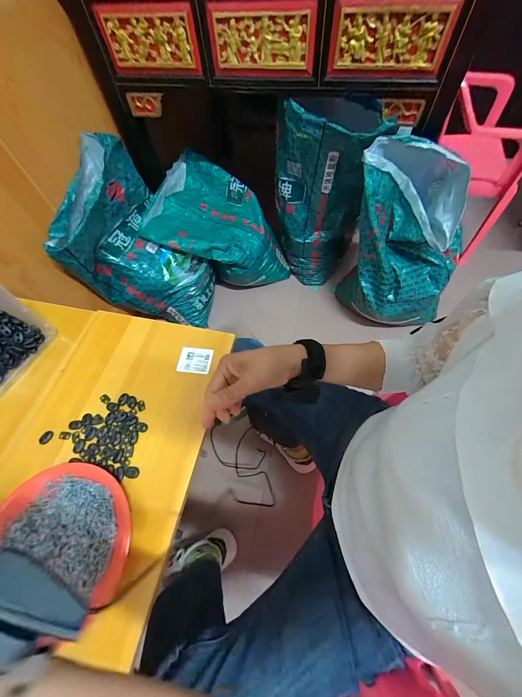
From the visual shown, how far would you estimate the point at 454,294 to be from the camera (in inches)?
55.02

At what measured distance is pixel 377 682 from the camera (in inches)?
13.51

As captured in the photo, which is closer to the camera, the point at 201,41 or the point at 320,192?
the point at 201,41

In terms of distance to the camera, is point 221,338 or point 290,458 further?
point 290,458

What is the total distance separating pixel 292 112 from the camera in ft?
2.257

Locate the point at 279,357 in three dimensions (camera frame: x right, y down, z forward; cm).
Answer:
(2.2, 1.1, 33.3)

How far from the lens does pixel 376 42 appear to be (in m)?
0.566

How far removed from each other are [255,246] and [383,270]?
1.481 ft

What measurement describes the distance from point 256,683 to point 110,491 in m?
0.299

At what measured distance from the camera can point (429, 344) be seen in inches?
12.44

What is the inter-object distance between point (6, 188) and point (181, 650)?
0.949m

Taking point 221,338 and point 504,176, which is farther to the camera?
point 504,176

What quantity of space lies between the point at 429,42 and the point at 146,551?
1.040m

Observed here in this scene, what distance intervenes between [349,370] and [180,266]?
0.808 m

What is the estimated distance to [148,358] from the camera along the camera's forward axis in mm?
497

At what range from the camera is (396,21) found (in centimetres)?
52.4

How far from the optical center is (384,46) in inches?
22.31

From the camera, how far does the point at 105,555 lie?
0.351 meters

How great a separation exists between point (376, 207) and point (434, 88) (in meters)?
0.255

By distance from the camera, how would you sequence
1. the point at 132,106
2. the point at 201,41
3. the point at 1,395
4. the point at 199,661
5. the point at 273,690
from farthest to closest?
1. the point at 132,106
2. the point at 201,41
3. the point at 1,395
4. the point at 199,661
5. the point at 273,690

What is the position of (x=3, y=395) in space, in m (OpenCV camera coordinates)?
(-0.454, 0.084, 0.472)

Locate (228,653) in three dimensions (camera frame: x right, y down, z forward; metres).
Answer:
(-0.045, 0.415, 0.365)

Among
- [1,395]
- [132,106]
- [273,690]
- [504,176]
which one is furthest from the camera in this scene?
[504,176]
